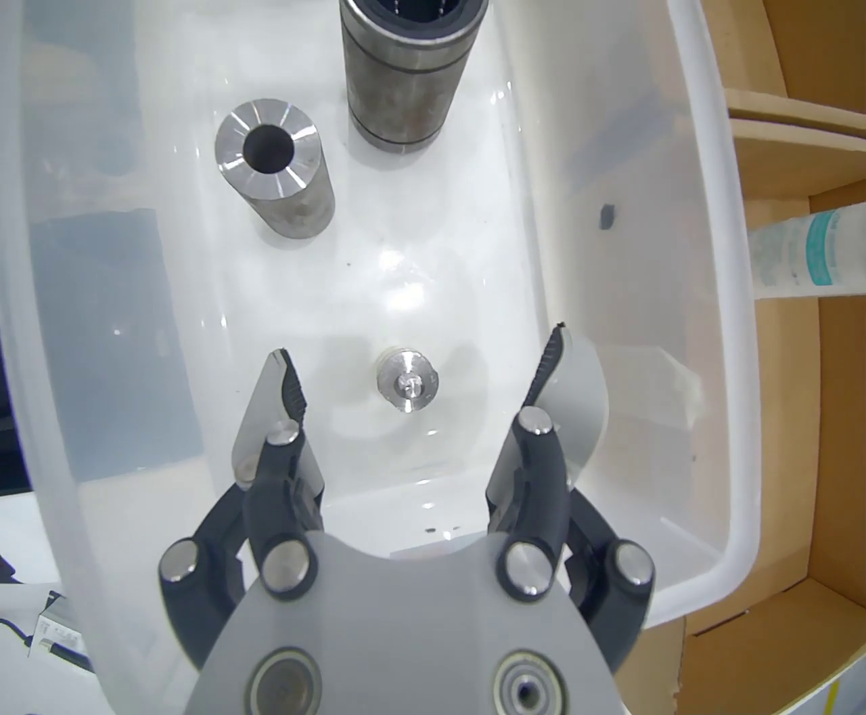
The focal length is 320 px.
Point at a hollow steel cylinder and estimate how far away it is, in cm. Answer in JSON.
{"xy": [275, 176], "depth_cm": 11.5}
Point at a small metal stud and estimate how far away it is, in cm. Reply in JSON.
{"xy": [409, 385], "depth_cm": 12.4}
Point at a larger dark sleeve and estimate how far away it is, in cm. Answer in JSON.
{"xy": [406, 67], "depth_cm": 11.0}
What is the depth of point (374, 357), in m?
0.173
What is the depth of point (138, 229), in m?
0.154
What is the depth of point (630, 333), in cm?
12.8
